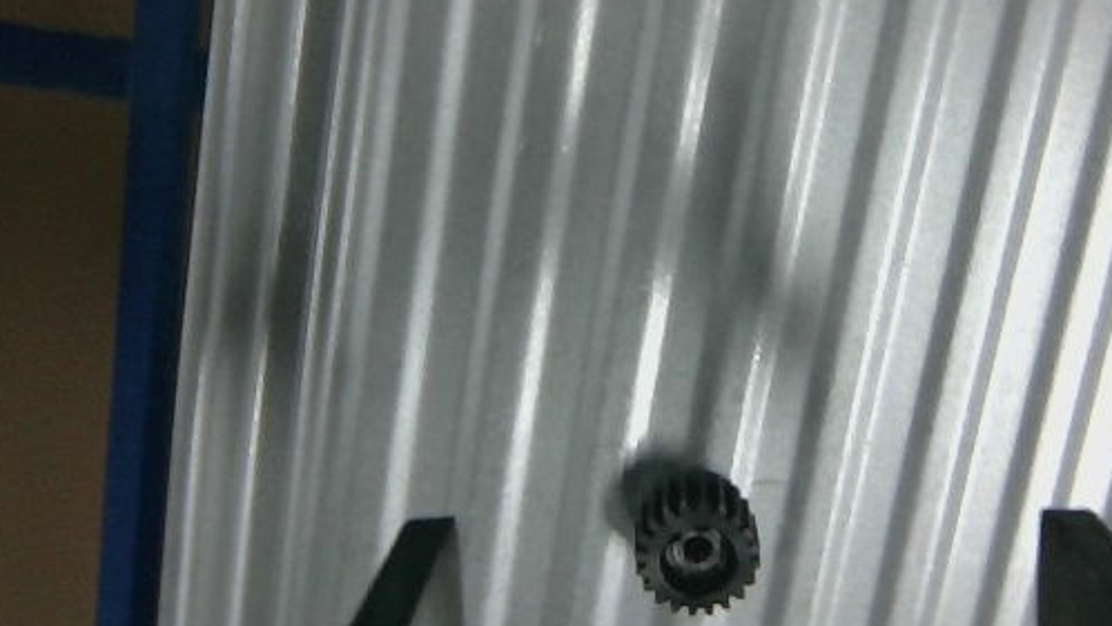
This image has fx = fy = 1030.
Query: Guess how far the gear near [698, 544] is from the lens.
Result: The depth is 17.9 centimeters.
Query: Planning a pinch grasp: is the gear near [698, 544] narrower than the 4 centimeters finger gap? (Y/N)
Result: Y.
